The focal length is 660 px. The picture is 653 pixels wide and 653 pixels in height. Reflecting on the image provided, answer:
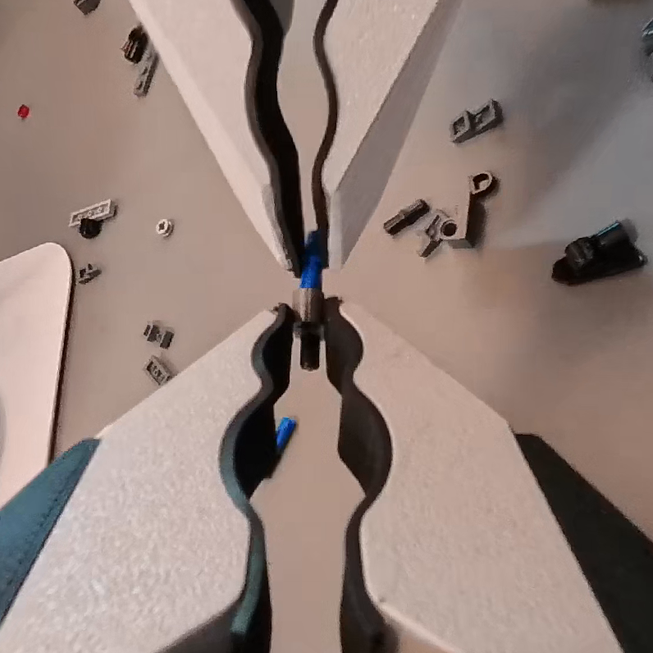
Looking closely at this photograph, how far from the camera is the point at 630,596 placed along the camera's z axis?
0.07 m

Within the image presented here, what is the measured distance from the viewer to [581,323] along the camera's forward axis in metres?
0.19

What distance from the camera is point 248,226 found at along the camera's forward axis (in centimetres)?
27.9

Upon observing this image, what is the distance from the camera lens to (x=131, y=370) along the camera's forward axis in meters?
0.29

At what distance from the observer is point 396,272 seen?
0.23 m

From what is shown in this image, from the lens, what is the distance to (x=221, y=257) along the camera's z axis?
0.928 feet
